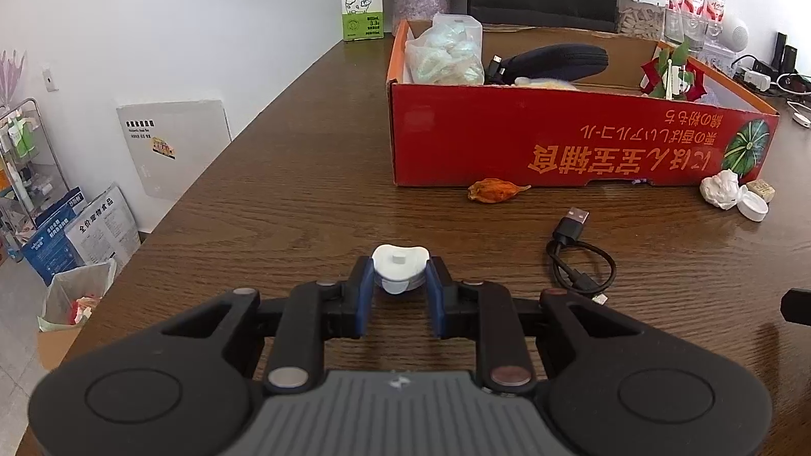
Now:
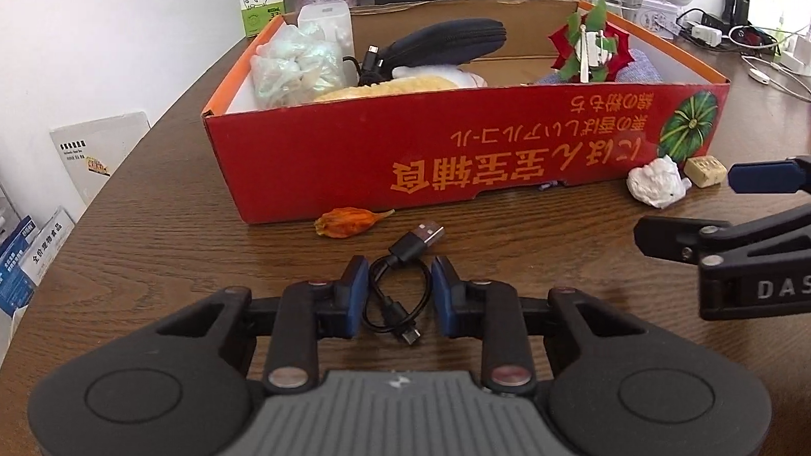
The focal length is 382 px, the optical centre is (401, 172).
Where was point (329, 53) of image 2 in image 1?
[475, 50]
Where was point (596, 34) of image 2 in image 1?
[679, 68]
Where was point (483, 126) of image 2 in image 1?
[604, 123]
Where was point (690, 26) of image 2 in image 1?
[742, 72]
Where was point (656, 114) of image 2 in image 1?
[723, 133]
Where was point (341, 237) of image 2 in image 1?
[490, 202]
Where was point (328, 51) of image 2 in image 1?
[474, 48]
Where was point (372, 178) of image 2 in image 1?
[518, 156]
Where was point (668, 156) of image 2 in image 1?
[730, 169]
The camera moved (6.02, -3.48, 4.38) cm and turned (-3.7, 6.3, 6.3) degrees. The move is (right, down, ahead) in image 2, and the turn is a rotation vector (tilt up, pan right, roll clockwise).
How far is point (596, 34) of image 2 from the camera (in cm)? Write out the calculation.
Match in image 1: (679, 68)
Lens distortion: too large to triangulate
Depth by eye ≈ 23.4 cm
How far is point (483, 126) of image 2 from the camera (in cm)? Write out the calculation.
Match in image 1: (604, 123)
Lens distortion: too large to triangulate
Depth by eye ≈ 18.1 cm
